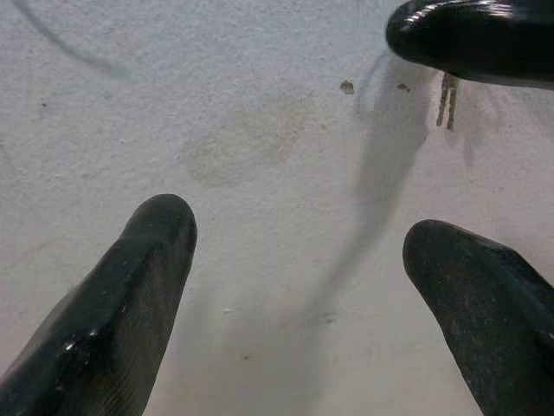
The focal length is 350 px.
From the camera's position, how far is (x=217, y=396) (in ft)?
0.962

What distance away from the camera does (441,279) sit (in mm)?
87

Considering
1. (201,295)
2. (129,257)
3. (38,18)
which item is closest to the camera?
(129,257)

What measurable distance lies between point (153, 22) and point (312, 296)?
0.667 feet

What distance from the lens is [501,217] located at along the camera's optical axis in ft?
0.874

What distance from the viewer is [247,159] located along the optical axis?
203mm

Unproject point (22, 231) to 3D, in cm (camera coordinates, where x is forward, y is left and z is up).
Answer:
(19.3, 14.2, -1.3)

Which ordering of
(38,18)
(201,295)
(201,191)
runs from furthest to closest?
1. (201,295)
2. (201,191)
3. (38,18)

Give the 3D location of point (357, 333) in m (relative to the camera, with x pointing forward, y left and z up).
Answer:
(0.297, -0.067, -0.106)

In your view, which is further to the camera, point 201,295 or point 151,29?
point 201,295

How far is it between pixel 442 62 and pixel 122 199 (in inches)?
6.69

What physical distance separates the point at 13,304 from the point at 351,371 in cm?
26.7

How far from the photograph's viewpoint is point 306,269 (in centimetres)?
25.2

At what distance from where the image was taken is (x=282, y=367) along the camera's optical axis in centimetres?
29.5

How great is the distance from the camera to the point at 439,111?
0.214 m

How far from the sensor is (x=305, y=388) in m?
0.316

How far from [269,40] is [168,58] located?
0.166 feet

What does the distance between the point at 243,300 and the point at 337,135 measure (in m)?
0.132

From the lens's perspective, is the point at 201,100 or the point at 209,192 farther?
the point at 209,192

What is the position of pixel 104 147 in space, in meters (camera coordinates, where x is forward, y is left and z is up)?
(0.182, 0.091, 0.031)

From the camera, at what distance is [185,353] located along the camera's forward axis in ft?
0.862
